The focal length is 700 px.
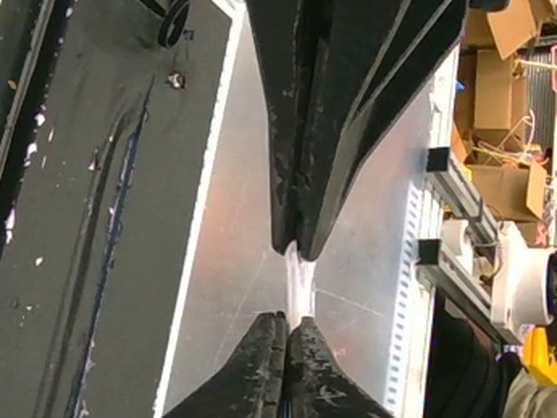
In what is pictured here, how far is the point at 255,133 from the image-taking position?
18.81 inches

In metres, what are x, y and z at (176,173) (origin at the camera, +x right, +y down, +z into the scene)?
(-0.058, -0.020, 0.401)

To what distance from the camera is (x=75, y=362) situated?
0.33m

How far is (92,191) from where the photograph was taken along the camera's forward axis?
347 mm

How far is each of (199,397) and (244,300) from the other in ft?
1.20

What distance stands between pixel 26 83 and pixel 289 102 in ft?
0.70

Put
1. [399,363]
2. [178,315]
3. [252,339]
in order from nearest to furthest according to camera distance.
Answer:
[252,339] < [178,315] < [399,363]

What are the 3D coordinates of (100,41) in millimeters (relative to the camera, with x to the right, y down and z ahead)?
(-89, -84, 354)

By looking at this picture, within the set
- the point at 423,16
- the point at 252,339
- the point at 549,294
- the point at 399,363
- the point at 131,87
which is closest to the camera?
the point at 252,339

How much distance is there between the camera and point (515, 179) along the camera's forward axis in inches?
121.96

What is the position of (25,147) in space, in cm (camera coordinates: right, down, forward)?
(-11.4, -2.7, 31.6)

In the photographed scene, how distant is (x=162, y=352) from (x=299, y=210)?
0.24 metres

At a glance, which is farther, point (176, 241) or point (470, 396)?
point (470, 396)

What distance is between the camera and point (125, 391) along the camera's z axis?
358 mm

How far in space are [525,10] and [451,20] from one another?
3330mm

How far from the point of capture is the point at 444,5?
167mm

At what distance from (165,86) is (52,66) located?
0.252 feet

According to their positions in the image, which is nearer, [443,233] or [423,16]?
[423,16]

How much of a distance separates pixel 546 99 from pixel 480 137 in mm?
721

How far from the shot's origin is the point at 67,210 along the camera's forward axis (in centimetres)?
33.2

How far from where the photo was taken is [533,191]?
3119 millimetres

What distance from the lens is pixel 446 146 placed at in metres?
0.85

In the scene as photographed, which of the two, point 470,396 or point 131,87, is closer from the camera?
point 131,87
